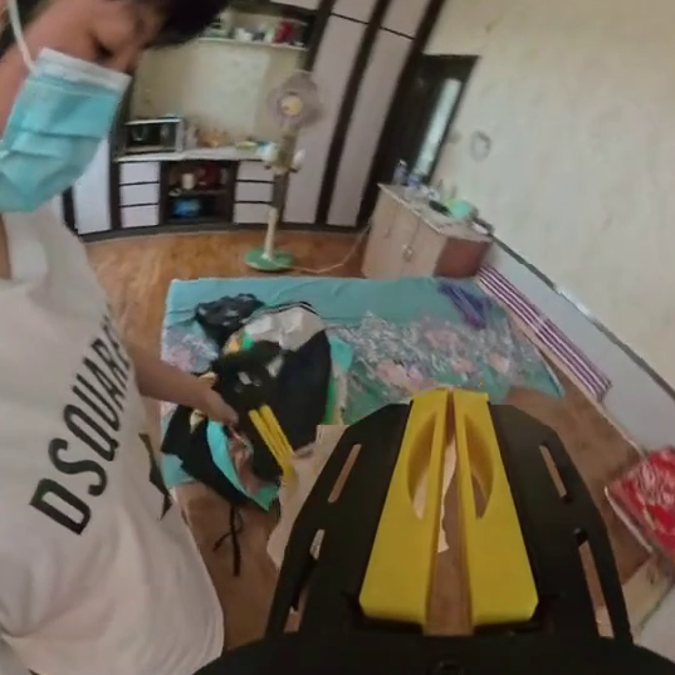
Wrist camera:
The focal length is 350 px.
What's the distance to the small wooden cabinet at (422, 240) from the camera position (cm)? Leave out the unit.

287

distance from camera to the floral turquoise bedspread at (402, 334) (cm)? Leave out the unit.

199

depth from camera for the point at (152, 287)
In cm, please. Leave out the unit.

316

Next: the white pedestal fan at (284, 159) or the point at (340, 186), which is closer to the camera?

white pedestal fan at (284, 159)

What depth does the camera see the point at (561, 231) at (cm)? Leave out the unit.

205

